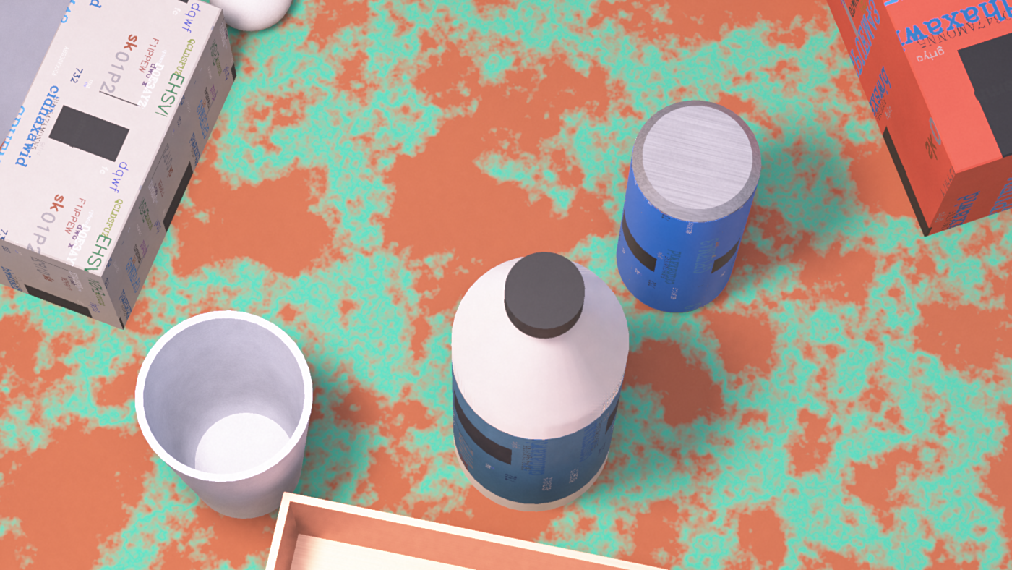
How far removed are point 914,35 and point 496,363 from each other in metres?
0.264

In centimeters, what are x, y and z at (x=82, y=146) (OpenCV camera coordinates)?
(-18.1, -5.9, 117.9)

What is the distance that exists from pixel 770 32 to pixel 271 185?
24.3 centimetres

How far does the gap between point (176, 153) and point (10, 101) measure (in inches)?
31.18

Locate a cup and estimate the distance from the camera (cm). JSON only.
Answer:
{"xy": [228, 409], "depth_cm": 121.5}

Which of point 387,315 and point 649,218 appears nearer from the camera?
point 649,218

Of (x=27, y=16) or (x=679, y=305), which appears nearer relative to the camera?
(x=679, y=305)

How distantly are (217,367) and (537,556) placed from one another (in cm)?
15.8

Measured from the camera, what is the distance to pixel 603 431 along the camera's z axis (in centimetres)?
113.4

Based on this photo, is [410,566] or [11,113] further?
[11,113]

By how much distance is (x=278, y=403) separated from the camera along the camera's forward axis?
1195 millimetres

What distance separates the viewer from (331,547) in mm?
1205

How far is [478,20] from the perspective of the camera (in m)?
1.285

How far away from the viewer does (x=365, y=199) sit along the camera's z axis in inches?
49.52

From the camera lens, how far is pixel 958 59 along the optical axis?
118.9cm

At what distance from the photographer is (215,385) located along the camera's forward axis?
1.185 meters

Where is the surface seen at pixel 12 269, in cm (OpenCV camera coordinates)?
(-21.7, -0.7, 120.9)

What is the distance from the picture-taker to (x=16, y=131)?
3.874 ft
